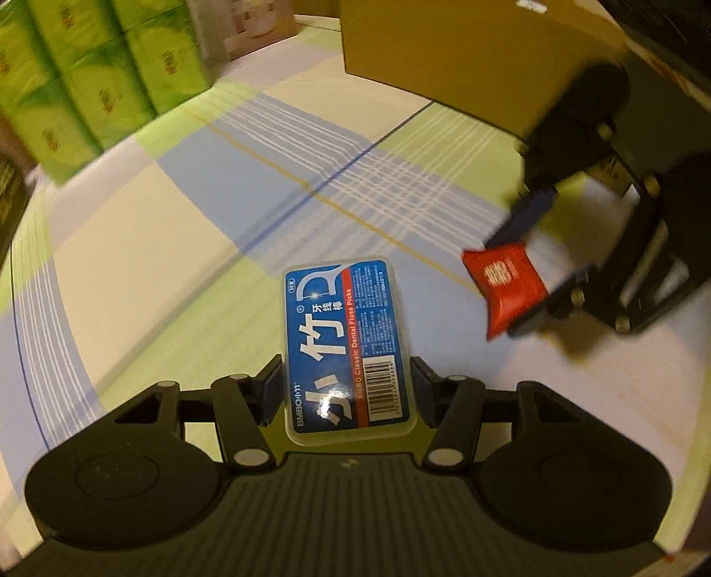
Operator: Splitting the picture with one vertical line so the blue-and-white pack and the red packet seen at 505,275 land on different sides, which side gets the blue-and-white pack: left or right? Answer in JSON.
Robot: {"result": "left"}
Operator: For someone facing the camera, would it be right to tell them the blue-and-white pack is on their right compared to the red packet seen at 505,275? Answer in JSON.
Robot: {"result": "yes"}
